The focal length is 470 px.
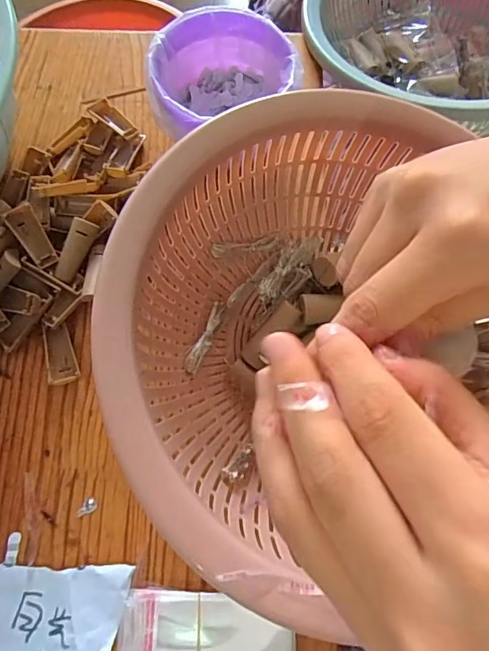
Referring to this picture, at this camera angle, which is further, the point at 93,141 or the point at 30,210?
the point at 93,141

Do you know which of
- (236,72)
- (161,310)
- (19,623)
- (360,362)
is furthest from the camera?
(236,72)

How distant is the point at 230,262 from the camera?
1.135ft

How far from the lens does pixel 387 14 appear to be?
1.657 ft

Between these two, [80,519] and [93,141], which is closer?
[80,519]

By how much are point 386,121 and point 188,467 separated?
0.785 feet

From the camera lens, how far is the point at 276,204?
34.3cm

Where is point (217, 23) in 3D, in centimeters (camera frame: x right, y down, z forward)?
(-2.2, -24.1, 34.0)

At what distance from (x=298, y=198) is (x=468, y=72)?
0.307m

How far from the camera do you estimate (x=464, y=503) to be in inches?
4.35

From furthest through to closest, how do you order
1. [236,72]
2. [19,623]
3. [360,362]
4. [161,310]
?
[236,72] → [19,623] → [161,310] → [360,362]

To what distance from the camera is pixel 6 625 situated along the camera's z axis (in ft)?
1.076

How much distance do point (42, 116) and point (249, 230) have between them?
0.783 ft

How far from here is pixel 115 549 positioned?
1.105ft

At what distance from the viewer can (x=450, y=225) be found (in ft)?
0.445

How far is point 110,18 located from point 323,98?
0.611 metres

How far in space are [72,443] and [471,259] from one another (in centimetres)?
30.5

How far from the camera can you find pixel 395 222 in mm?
153

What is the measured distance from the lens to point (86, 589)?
329mm

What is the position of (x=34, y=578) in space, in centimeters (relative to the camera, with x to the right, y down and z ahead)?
(-13.4, 15.7, 33.5)

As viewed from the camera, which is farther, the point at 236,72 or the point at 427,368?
the point at 236,72

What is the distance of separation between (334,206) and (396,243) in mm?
214

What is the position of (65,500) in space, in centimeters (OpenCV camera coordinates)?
(-12.1, 11.4, 34.6)
